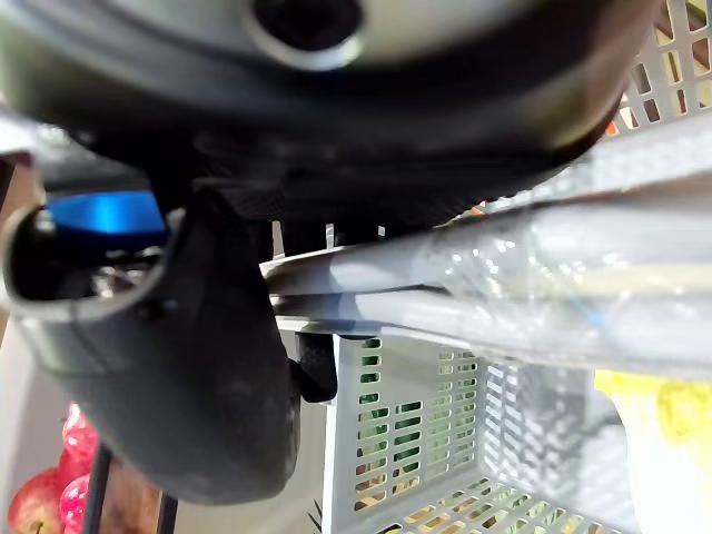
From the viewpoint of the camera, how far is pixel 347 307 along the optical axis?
3.29 inches

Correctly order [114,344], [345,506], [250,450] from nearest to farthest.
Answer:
[114,344]
[250,450]
[345,506]

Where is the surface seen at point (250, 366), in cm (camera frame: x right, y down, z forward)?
(-2.0, 1.7, 6.1)

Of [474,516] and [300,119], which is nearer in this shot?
[300,119]

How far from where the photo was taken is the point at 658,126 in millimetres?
190

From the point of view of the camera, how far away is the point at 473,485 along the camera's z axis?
0.30 m

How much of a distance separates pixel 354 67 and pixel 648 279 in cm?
4.8

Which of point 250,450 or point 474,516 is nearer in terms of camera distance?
point 250,450

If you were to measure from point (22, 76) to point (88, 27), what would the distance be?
13 mm

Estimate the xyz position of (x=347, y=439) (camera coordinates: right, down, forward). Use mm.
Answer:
(-10, 115, 230)

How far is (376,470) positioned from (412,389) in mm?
64

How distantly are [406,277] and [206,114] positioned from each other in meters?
0.05

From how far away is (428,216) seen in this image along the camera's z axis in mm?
75

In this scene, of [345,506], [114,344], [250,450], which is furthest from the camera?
[345,506]

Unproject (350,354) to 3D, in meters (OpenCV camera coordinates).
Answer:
(-0.008, 0.058, 0.235)

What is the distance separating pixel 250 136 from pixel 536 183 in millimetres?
52

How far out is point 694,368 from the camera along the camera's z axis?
0.05m

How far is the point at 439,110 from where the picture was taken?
46 mm

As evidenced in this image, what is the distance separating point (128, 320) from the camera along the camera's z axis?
42 millimetres

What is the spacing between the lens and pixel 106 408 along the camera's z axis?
48 millimetres

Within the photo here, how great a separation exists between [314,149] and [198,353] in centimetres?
3.4

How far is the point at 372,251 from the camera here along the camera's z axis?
76 mm

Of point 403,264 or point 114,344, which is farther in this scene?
point 403,264
